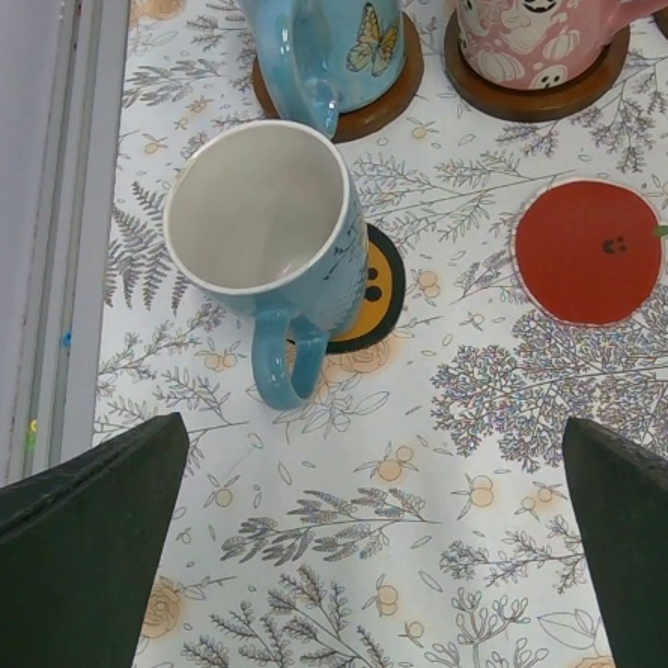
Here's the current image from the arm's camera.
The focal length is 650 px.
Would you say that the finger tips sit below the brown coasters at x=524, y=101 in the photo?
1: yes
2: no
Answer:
1
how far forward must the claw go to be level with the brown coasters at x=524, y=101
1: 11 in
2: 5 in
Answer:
1
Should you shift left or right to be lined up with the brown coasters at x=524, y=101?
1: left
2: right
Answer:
2
